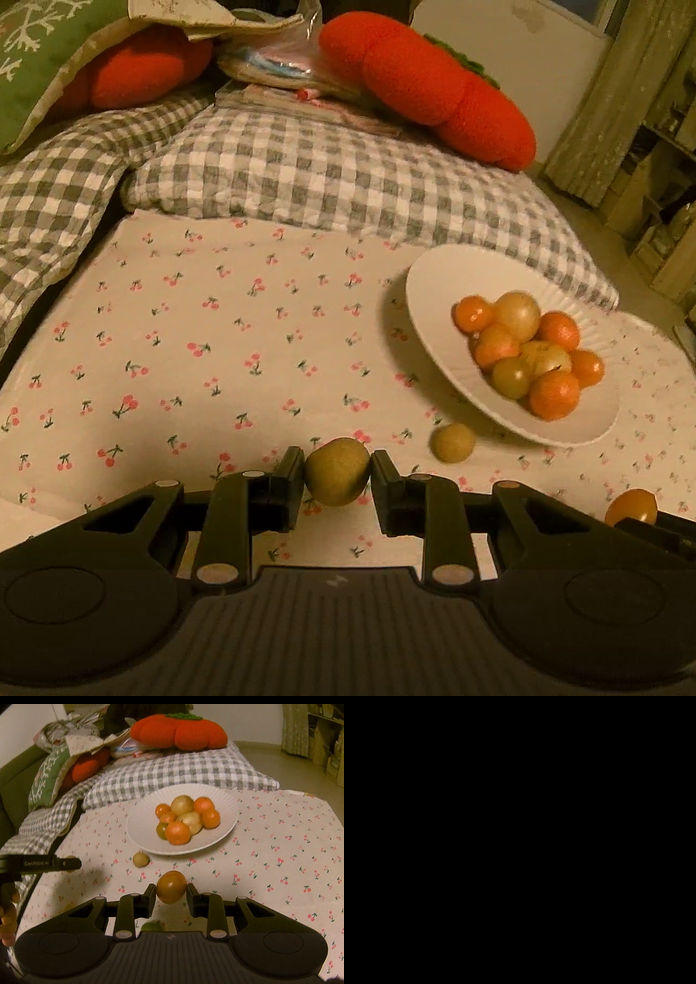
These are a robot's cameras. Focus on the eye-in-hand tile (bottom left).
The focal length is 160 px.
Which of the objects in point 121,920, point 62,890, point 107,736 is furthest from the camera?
point 107,736

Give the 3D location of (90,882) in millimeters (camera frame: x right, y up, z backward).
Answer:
(-159, -64, -288)

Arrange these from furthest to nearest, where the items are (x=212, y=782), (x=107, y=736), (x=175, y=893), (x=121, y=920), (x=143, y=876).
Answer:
(x=107, y=736), (x=212, y=782), (x=143, y=876), (x=175, y=893), (x=121, y=920)

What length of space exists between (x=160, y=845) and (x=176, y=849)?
3.2 centimetres

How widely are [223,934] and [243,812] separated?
32.3 cm

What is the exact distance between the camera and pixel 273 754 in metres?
1.457

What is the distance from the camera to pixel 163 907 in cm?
22.4

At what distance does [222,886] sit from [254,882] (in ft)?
0.167

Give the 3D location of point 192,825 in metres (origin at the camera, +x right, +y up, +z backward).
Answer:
(0.036, 0.041, -0.261)

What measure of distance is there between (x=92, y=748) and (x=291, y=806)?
2.343 ft

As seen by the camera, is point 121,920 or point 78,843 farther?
point 78,843

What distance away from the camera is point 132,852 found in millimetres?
315

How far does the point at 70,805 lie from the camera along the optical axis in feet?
1.451

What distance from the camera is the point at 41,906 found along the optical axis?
27.1cm

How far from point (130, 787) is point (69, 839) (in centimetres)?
24.8

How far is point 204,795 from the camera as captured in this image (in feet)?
1.104

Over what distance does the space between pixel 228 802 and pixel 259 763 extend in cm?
158.0

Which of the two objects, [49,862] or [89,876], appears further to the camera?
[89,876]

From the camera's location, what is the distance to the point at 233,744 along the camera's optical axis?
62.1cm

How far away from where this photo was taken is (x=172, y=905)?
22.3cm

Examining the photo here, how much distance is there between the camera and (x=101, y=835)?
0.382 m

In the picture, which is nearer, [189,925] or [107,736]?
[189,925]

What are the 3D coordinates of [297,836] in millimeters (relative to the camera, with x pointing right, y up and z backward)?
(251, 28, -243)
